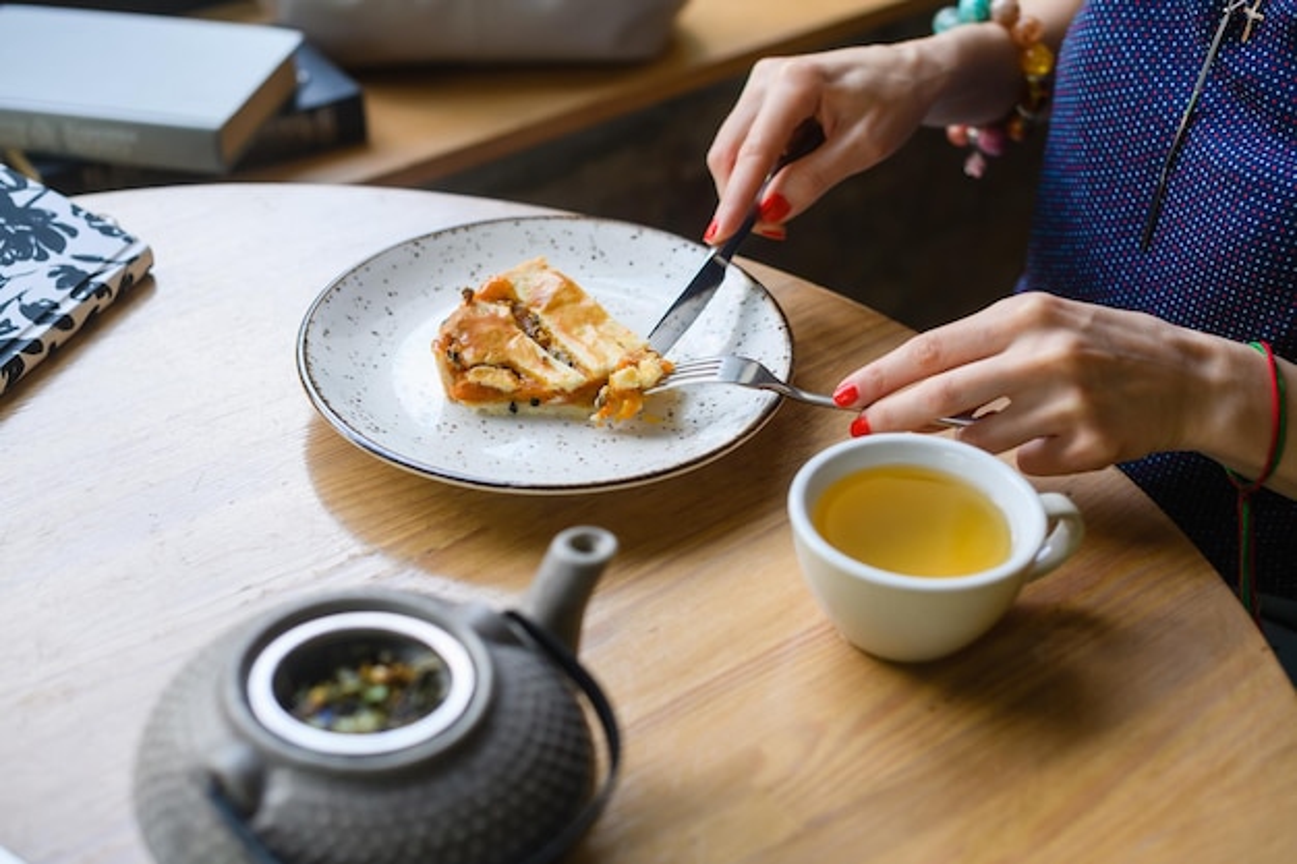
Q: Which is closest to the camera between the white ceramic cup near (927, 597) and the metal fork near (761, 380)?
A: the white ceramic cup
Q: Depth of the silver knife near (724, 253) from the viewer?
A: 36.2 inches
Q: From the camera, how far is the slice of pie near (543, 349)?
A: 34.7 inches
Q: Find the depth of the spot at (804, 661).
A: 28.9 inches
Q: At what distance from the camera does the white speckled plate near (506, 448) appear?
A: 32.7 inches
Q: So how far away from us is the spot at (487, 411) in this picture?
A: 33.7 inches
